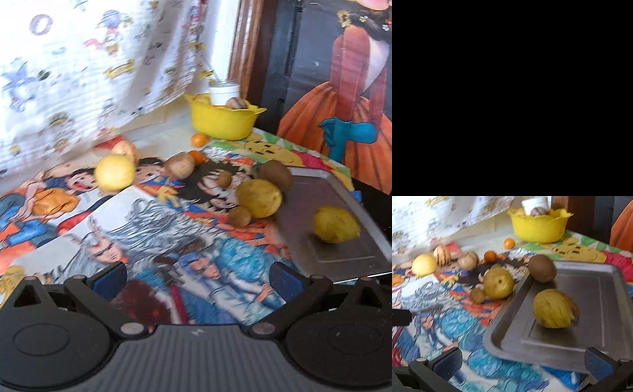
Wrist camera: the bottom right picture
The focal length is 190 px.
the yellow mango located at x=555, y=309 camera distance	22.2 centimetres.
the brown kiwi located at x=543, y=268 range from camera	35.2 centimetres.
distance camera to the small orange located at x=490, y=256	46.0 centimetres.
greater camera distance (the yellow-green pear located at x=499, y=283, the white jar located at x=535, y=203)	The white jar.
